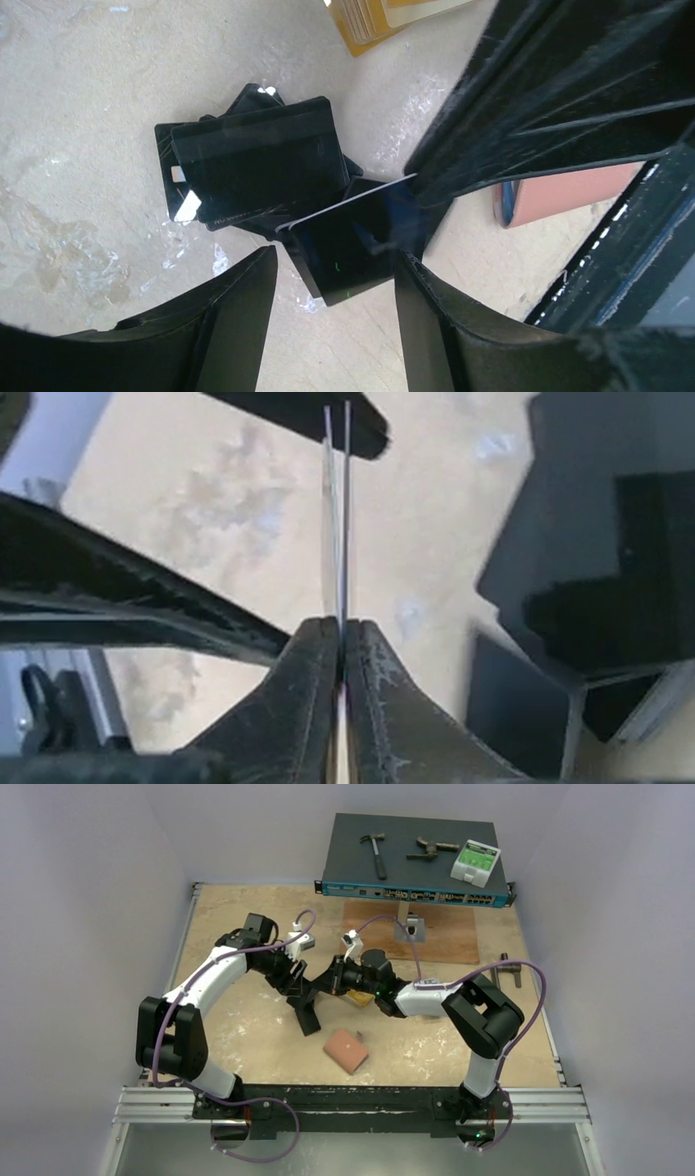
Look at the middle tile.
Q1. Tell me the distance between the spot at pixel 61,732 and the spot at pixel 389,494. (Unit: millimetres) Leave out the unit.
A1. 271

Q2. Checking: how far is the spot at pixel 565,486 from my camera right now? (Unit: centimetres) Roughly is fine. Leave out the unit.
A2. 23

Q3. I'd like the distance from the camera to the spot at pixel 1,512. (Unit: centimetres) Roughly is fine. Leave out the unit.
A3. 13

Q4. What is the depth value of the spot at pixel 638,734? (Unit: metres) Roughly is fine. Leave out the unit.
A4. 0.22

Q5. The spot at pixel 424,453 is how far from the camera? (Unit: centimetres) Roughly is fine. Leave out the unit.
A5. 32

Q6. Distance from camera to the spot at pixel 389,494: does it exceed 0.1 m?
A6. yes

